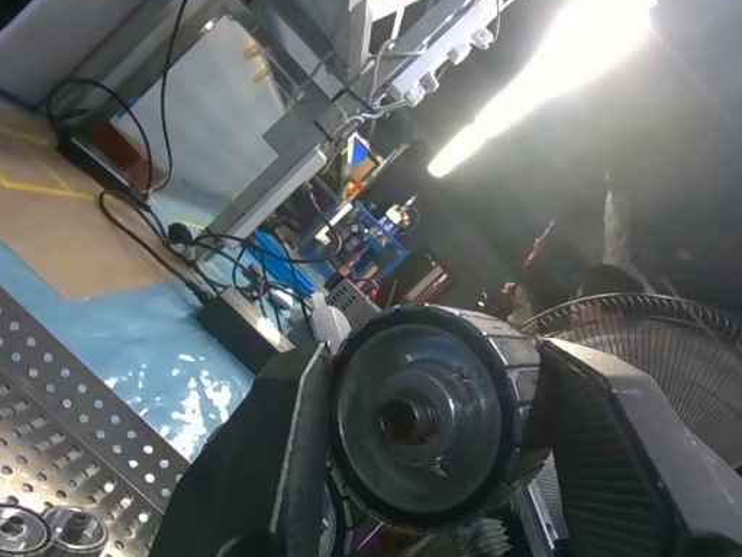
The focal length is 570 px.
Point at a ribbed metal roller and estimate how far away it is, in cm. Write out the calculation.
Location: (436, 382)
Opposite edges: (438, 308), (438, 528)
Apparent span = 528 - 308 = 220 px
Actual span ≈ 3.5 cm
Distance = focal length × actual span / apparent span = 570 × 3.5 / 220 = 9.1 cm
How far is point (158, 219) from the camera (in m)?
0.981
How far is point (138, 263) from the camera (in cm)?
74.0
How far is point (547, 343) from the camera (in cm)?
9.6
